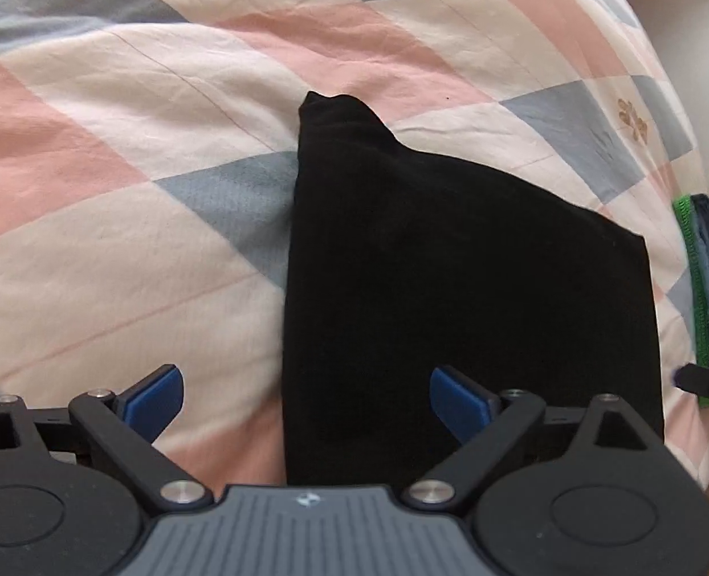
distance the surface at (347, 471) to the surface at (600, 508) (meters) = 0.142
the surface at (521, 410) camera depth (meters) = 0.090
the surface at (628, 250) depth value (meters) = 0.272
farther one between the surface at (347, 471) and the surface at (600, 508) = surface at (347, 471)
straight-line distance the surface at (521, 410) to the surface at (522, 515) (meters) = 0.038
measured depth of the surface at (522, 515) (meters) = 0.055
